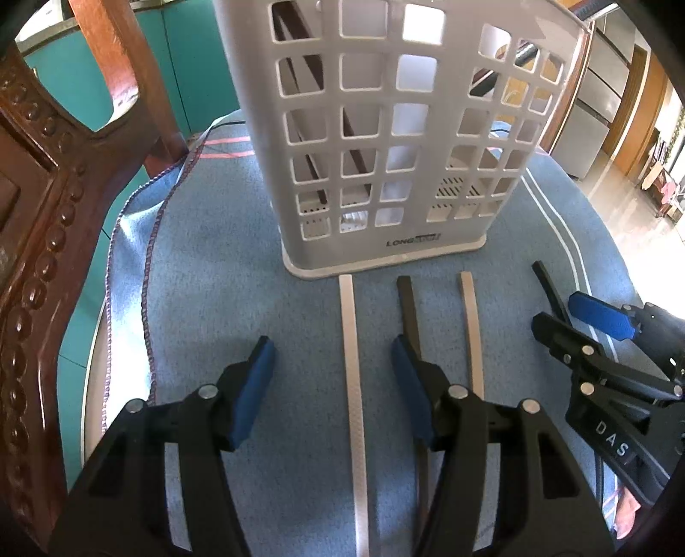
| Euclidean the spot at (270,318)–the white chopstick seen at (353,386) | 49 millimetres. |
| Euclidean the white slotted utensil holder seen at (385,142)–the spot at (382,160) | 8 millimetres. |
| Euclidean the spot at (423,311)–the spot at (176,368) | 125 millimetres. |
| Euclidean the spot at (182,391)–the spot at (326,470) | 75 millimetres. |
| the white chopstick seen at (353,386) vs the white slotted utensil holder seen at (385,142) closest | The white slotted utensil holder. |
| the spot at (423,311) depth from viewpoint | 124 millimetres. |
